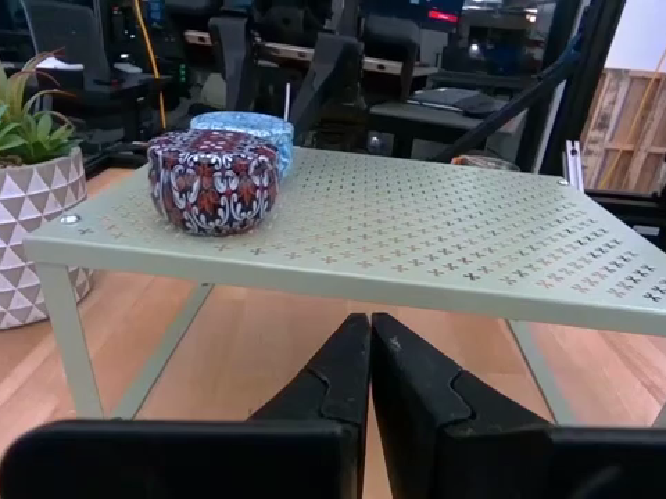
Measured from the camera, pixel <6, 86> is 13.2 inches away.
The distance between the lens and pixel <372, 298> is 7.4 inches.
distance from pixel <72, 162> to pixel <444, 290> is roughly 11.3 inches
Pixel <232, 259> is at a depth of 7.3 inches.
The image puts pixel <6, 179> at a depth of 11.4 inches.
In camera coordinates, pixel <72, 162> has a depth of 12.8 inches.
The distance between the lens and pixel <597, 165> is 106.4 inches.
